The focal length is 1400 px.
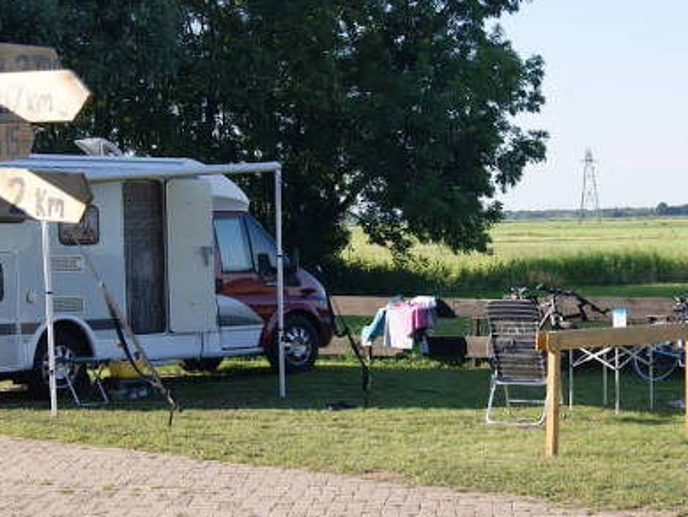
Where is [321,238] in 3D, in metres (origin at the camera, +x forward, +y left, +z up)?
(31.83, 0.52, 0.46)

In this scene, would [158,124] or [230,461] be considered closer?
[230,461]

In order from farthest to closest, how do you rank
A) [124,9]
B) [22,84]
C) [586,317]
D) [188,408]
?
[124,9] → [586,317] → [188,408] → [22,84]

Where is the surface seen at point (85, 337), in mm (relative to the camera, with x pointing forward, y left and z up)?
(14902, 2759, -841)

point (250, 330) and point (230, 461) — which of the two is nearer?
point (230, 461)

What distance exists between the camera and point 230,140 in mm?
30154

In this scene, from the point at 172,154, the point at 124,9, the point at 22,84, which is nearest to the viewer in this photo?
the point at 22,84

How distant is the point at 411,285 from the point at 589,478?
23.7 metres

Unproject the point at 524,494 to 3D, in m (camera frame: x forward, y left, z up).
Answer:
(8.87, -1.14, -1.50)

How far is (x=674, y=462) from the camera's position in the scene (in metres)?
10.0

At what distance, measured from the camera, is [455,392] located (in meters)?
15.1

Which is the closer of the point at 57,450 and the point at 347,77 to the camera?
the point at 57,450

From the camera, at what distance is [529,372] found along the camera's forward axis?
12.4 meters

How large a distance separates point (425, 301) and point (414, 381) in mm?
1251

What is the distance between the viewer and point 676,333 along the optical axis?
1093 centimetres

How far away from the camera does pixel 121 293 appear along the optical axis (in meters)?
15.1

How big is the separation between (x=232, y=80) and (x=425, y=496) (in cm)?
2066

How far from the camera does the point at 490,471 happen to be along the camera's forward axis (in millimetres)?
9664

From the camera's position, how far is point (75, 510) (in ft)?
28.1

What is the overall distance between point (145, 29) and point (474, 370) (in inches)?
403

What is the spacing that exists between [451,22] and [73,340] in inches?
768

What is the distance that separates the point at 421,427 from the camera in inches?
482

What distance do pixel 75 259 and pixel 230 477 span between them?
5701 millimetres
